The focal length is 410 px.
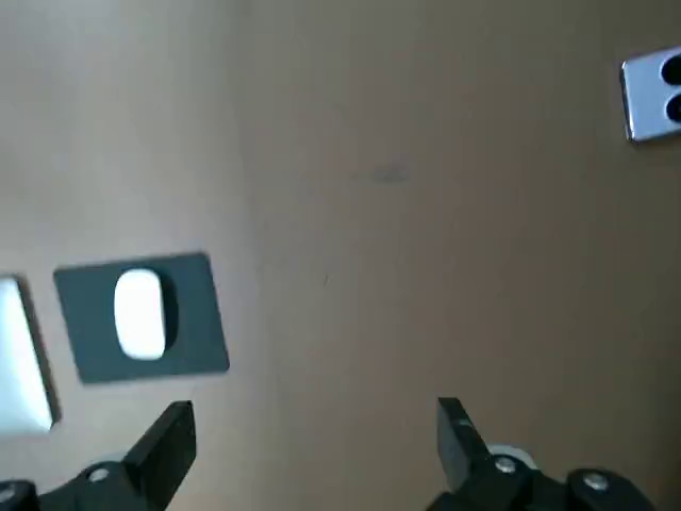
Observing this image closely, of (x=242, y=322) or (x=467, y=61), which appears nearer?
(x=467, y=61)

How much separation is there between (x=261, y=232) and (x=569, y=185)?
37.2 centimetres

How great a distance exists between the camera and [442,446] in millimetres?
136

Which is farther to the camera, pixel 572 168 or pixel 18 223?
pixel 18 223

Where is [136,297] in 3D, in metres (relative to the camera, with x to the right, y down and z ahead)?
(-0.255, 0.050, 0.509)

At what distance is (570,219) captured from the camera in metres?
0.488

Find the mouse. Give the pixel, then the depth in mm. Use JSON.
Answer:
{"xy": [139, 311], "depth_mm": 510}

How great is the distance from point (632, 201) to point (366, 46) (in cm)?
36.0

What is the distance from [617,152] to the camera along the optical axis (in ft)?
1.553

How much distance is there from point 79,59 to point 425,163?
427mm

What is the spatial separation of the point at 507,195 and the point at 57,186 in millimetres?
551

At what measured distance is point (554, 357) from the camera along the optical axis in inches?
20.30

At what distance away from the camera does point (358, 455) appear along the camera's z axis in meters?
0.550

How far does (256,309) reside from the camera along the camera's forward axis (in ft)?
1.719

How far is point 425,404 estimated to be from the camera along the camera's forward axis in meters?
0.534

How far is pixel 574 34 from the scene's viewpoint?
0.455m

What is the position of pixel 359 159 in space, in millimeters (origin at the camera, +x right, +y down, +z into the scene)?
(20, -116, 488)
